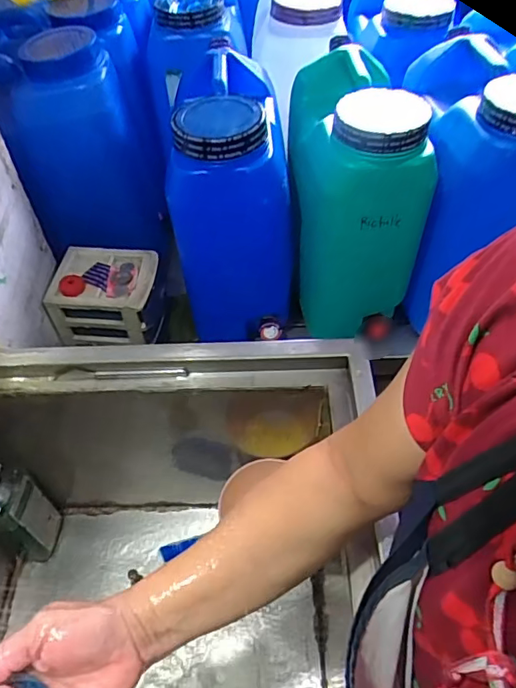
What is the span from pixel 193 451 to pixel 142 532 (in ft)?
0.580

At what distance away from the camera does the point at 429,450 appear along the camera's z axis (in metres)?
0.335

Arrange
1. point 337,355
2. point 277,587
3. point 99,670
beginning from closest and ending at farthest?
1. point 99,670
2. point 277,587
3. point 337,355

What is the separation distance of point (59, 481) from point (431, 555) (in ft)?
2.603

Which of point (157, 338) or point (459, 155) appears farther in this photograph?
point (157, 338)

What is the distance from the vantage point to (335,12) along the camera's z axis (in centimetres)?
85.6

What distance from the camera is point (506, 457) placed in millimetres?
258

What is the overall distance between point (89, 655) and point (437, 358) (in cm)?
30.5

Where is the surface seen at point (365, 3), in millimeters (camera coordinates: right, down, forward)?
(215, -686, 1045)

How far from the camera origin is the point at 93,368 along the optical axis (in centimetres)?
65.0

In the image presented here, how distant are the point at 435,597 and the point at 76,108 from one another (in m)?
0.808

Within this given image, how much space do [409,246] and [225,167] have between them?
30.2 centimetres

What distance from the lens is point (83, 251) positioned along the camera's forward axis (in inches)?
35.49

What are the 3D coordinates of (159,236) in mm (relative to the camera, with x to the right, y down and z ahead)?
(-217, -237, 1144)

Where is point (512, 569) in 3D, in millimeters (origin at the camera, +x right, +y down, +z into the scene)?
(116, 103, 236)

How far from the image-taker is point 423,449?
0.344m

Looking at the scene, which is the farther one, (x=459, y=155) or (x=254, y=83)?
(x=254, y=83)

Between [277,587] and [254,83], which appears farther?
[254,83]

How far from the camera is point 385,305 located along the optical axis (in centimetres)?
86.3

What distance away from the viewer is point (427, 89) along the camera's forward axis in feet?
2.683

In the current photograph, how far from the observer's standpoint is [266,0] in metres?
0.988

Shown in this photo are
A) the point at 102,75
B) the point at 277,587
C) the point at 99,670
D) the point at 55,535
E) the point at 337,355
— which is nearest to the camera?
the point at 99,670

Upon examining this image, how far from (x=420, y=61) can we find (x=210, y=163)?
42.3 centimetres
